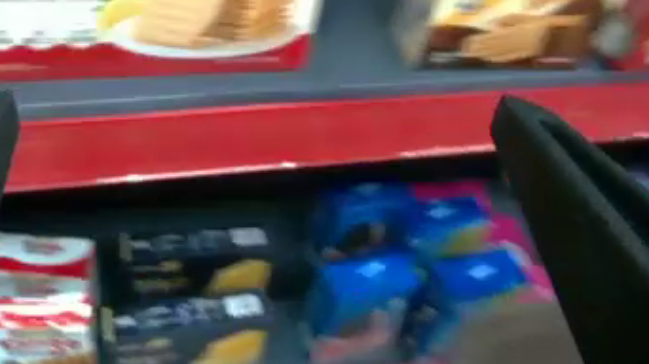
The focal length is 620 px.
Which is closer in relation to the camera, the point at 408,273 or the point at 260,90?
the point at 260,90

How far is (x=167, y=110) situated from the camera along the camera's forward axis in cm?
35.0

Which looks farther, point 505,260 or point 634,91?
point 505,260

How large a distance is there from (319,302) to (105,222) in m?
0.255

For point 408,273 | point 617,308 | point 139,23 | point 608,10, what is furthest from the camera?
point 408,273

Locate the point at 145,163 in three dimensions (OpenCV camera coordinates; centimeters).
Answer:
(-10.6, -1.0, 35.5)

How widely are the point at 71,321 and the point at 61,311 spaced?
1.3cm

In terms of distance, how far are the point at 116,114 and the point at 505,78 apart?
25.0 cm

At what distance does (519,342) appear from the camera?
38.0cm

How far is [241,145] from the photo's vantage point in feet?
1.231

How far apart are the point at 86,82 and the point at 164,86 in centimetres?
4.6

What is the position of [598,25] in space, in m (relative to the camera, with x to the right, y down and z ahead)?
(0.168, -0.099, 0.416)

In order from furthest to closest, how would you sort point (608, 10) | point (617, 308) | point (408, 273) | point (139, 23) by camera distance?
point (408, 273)
point (608, 10)
point (139, 23)
point (617, 308)

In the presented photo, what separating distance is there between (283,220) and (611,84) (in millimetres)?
457

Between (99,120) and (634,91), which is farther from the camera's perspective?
(634,91)

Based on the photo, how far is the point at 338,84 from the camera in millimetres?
393

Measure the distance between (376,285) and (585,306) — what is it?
555 mm

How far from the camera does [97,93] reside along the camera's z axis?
339 millimetres

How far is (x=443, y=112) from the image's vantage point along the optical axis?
407mm

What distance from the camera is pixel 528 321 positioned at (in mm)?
376

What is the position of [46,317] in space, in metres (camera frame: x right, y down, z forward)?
(-0.252, 0.124, 0.539)

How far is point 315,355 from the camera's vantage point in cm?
70.4

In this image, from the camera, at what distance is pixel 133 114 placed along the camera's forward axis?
1.115 ft
